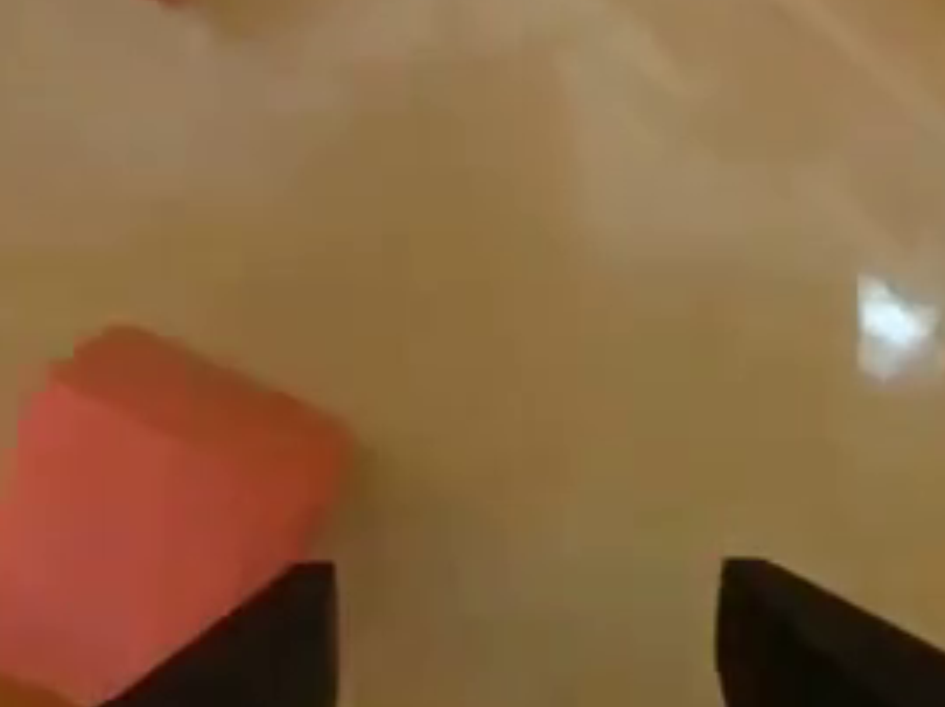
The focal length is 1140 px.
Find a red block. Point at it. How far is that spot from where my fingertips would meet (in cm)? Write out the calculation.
Where the fingertips would meet: pixel (525, 603), depth ≈ 10.9 cm
Red block: pixel (173, 481), depth ≈ 11.6 cm
Forward = object depth - fingertip depth = 11.6 - 10.9 = 0.7 cm
Right of the fingertips ≈ -3.5 cm
Down from the fingertips ≈ -1.1 cm
Distance = √(forward² + right² + down²) = √(0.7² + (-3.5)² + (-1.1)²) = 3.7 cm
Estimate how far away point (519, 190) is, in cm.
12.9
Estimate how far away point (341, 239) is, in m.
0.131
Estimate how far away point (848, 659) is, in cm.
8.1
